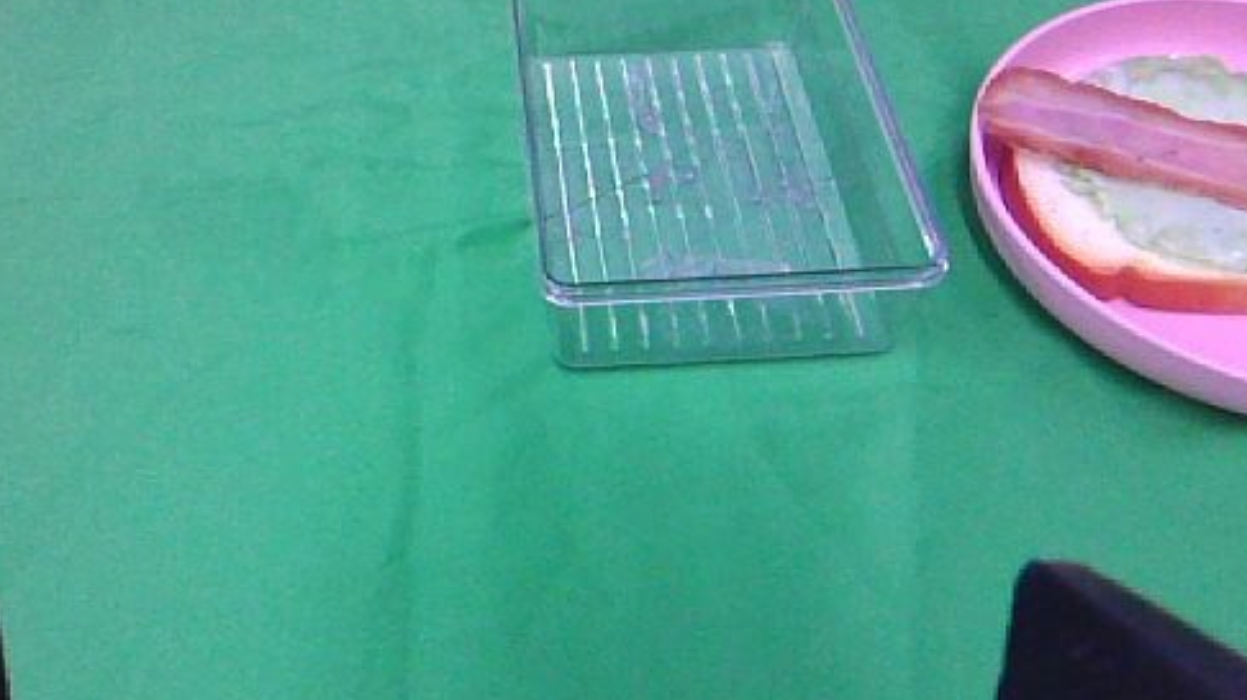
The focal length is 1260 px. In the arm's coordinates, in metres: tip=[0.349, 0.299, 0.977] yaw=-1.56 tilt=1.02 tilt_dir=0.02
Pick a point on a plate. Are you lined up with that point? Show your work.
Plate: pixel (1243, 362)
Going straight down, the gripper lands: below the picture
Gap right in the picture ≈ 0.257 m
Gap up in the picture ≈ 0.209 m
Picture right, in the arm's axes = (cos(yaw), sin(yaw)) = (cos(-1.56), sin(-1.56)) = (0.011, -1.000)
Picture up, in the arm's axes = (-sin(yaw), cos(yaw)) = (1.000, 0.011)
Move = gap right × picture right + gap up × picture up = 0.257 × (0.011, -1.000) + 0.209 × (1.000, 0.011) = (0.212, -0.255) m
Target = tip + move = (0.349, 0.299) + (0.212, -0.255) = (0.561, 0.044) m
Length of the move = √(0.212² + (-0.255)²) = 0.332 m
Lined up (within 0.02 m)? 0.332 ≥ 0.02, so no
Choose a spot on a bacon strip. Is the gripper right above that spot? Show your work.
Bacon strip: pixel (1243, 165)
Going straight down, the gripper lands: below the picture
Gap right in the picture ≈ 0.270 m
Gap up in the picture ≈ 0.279 m
Picture right, in the arm's axes = (cos(yaw), sin(yaw)) = (cos(-1.56), sin(-1.56)) = (0.011, -1.000)
Picture up, in the arm's axes = (-sin(yaw), cos(yaw)) = (1.000, 0.011)
Move = gap right × picture right + gap up × picture up = 0.270 × (0.011, -1.000) + 0.279 × (1.000, 0.011) = (0.282, -0.267) m
Target = tip + move = (0.349, 0.299) + (0.282, -0.267) = (0.631, 0.032) m
Length of the move = √(0.282² + (-0.267)²) = 0.388 m
Lined up (within 0.02 m)? 0.388 ≥ 0.02, so no
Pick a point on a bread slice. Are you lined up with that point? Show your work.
Bread slice: pixel (1055, 216)
Going straight down, the gripper lands: below the picture
Gap right in the picture ≈ 0.202 m
Gap up in the picture ≈ 0.264 m
Picture right, in the arm's axes = (cos(yaw), sin(yaw)) = (cos(-1.56), sin(-1.56)) = (0.011, -1.000)
Picture up, in the arm's axes = (-sin(yaw), cos(yaw)) = (1.000, 0.011)
Move = gap right × picture right + gap up × picture up = 0.202 × (0.011, -1.000) + 0.264 × (1.000, 0.011) = (0.266, -0.199) m
Target = tip + move = (0.349, 0.299) + (0.266, -0.199) = (0.615, 0.100) m
Length of the move = √(0.266² + (-0.199)²) = 0.332 m
Lined up (within 0.02 m)? 0.332 ≥ 0.02, so no
